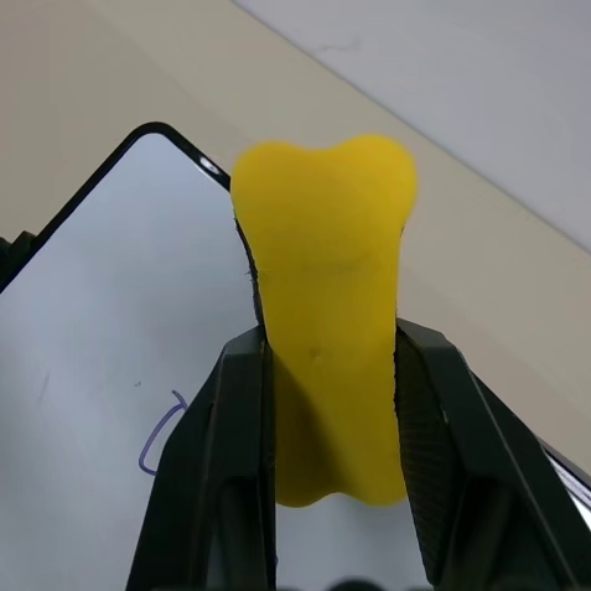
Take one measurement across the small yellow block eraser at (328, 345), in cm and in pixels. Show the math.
Actual span ≈ 6.4 cm
Endpoints: (323, 147), (332, 492)
Span in pixels = √((332 − 323)² + (492 − 147)²) = 345 px
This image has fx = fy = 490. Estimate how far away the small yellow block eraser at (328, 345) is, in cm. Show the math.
Depth = focal length × actual span / span in pixels = 490 × 6.4 / 345 = 9.1 cm
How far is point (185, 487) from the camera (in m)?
0.061
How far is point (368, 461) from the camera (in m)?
0.091
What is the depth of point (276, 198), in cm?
7.9
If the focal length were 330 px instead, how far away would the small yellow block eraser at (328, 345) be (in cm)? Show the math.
Depth = focal length × actual span / span in pixels = 330 × 6.4 / 345 = 6.1 cm
